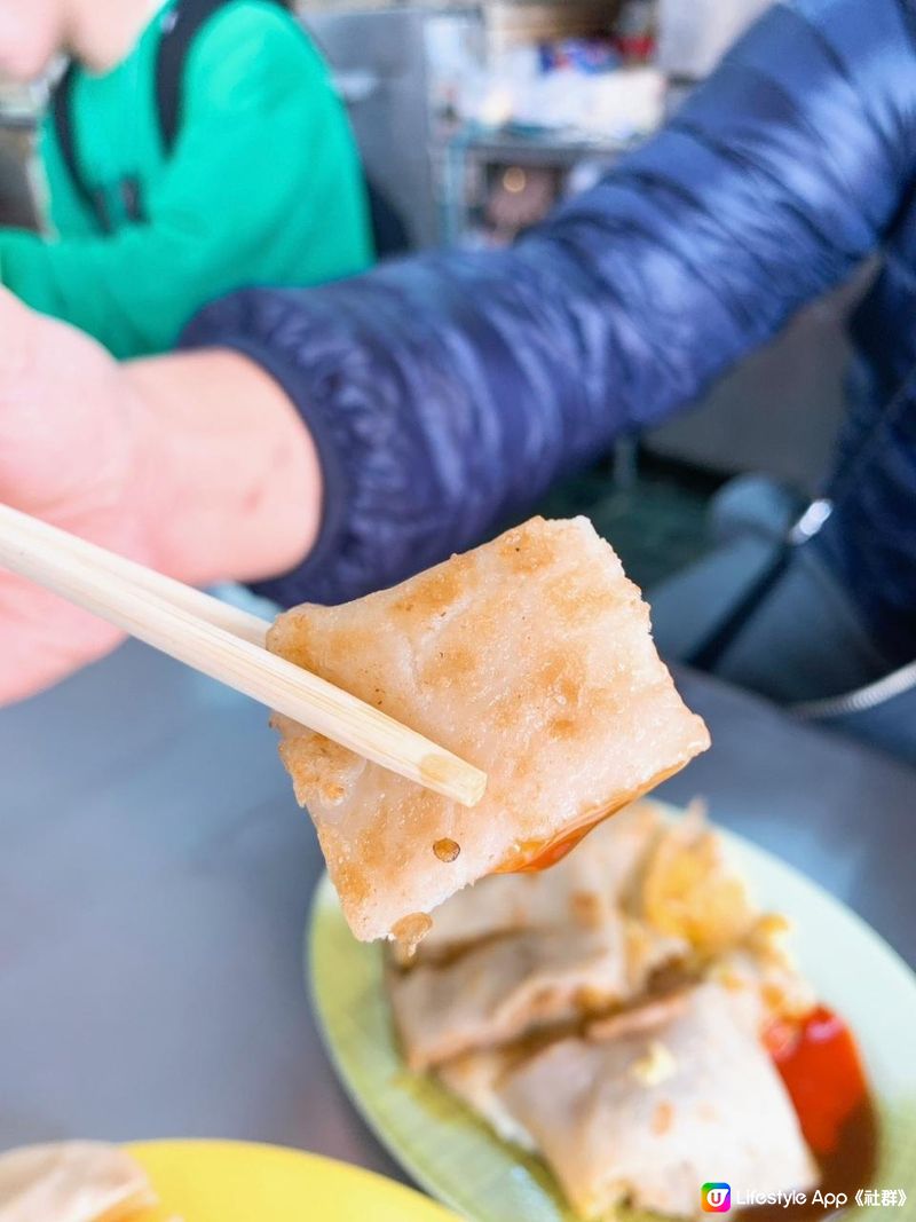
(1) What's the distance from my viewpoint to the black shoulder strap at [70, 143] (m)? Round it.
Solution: 1.4 meters
